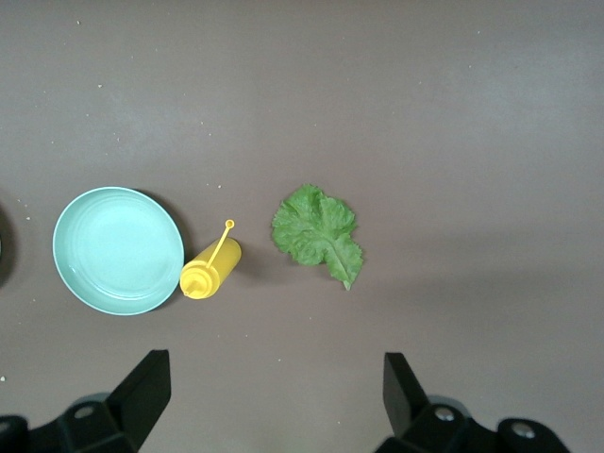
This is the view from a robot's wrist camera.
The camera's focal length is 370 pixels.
Operator: If a zoomed-in crop is centered on the lettuce leaf and I want it on the yellow squeeze bottle at pixel [209, 269] instead, which way do I slide the crop, left or right?
Robot: left
Operator: Which way does the lettuce leaf slide in the picture if it's pulled toward the yellow squeeze bottle at pixel [209, 269], right or left?
Robot: left
Operator: Is a small rightward camera yaw a good way to centre the mint green plate at pixel [118, 250]?
Robot: no
